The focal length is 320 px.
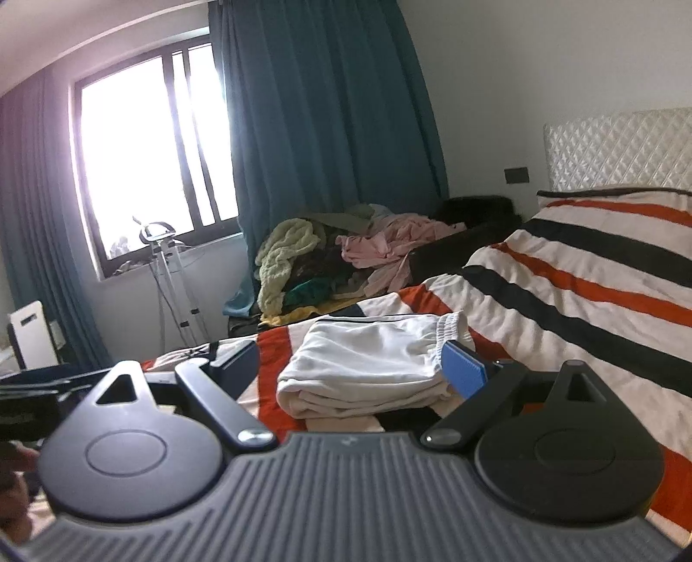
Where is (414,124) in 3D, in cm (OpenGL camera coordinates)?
(42.4, 99.6, -204.1)

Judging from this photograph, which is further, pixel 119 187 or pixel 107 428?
pixel 119 187

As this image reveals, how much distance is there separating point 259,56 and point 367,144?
3.008 ft

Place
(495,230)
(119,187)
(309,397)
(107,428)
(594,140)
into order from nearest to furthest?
(107,428) < (309,397) < (594,140) < (495,230) < (119,187)

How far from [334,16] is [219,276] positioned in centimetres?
191.6

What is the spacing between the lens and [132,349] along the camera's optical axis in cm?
169.4

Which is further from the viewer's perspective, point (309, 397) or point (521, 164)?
point (521, 164)

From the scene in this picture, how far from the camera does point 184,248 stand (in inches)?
69.54

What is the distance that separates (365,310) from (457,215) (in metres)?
1.40

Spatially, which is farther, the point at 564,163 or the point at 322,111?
the point at 322,111

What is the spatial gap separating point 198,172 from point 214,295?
0.80 m

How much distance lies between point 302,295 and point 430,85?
167.9cm

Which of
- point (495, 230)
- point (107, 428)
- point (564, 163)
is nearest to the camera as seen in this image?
point (107, 428)

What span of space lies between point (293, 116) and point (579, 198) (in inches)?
62.61

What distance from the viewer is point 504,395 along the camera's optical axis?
7.1 cm

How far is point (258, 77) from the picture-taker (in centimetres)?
165.9

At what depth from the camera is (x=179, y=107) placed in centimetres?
172.3

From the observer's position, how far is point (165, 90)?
1678 mm

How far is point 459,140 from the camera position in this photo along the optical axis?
6.277 feet

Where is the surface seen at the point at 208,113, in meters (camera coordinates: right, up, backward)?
(-0.942, 1.017, -1.777)

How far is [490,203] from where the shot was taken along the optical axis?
1.76 meters

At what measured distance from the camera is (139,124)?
5.455 feet

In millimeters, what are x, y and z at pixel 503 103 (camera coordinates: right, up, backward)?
(811, 892, -1438)
